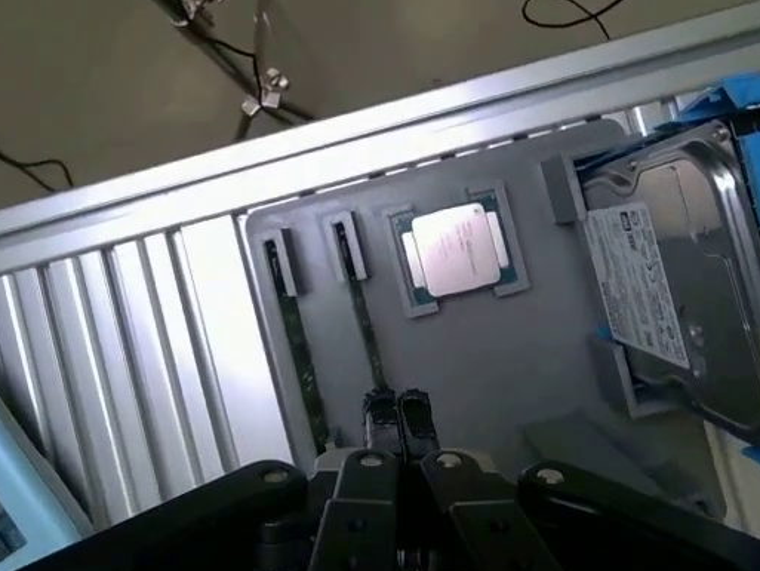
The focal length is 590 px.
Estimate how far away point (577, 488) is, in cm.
9.5
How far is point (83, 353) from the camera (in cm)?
32.6
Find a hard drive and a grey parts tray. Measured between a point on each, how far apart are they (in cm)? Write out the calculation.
Hard drive: pixel (676, 246), depth ≈ 19.1 cm
Grey parts tray: pixel (498, 358), depth ≈ 30.3 cm
Offset across the image ≈ 6.6 cm
Depth offset = 30.3 - 19.1 = 11.2 cm
Straight-line distance = √(offset across the image² + depth offset²) = √(6.6² + 11.2²) = 13.0 cm
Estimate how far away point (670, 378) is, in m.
0.22
